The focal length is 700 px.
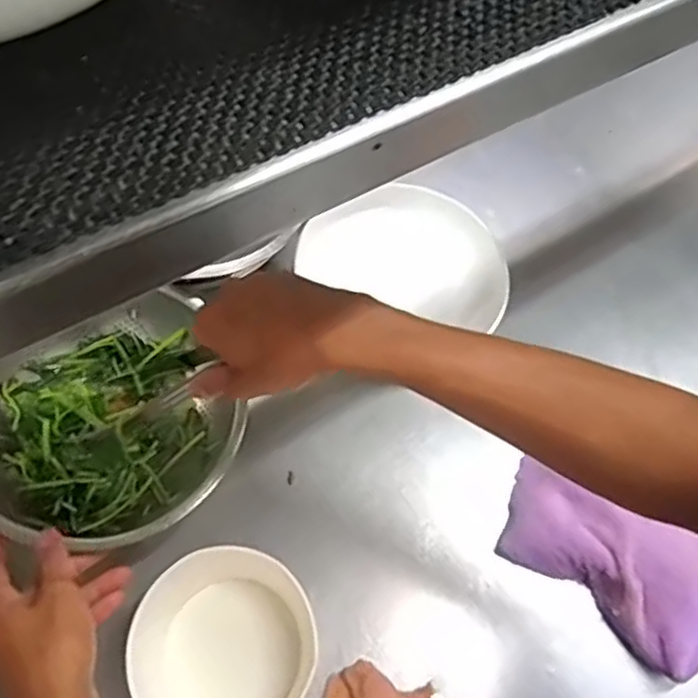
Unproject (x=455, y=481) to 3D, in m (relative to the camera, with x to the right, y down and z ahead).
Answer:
(0.098, 0.121, 0.661)

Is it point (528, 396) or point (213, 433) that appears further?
point (213, 433)

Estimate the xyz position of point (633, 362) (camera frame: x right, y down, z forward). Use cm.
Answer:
(30.8, 1.3, 75.6)

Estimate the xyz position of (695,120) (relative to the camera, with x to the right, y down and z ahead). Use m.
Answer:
(0.528, -0.348, 1.026)

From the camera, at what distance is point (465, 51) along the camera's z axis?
244mm

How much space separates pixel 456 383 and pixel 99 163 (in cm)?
24.8

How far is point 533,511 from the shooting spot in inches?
25.25

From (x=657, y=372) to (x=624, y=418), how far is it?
0.403 metres

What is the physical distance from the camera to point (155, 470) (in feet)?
2.009

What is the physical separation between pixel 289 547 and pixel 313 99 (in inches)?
19.96

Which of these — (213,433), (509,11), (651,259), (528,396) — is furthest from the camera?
(651,259)

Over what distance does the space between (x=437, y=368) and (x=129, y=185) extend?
0.233 meters

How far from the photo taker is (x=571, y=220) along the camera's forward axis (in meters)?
0.877

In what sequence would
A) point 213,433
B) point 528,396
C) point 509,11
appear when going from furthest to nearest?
point 213,433 → point 528,396 → point 509,11

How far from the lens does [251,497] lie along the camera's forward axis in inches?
26.15

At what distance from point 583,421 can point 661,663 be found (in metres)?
0.329

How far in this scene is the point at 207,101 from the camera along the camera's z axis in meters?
0.223

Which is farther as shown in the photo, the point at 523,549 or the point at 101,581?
the point at 523,549

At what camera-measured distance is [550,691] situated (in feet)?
2.021

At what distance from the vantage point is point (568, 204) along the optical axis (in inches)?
34.34

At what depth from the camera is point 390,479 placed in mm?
660

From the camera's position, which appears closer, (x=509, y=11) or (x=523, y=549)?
(x=509, y=11)

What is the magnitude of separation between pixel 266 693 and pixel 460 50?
1.709 ft
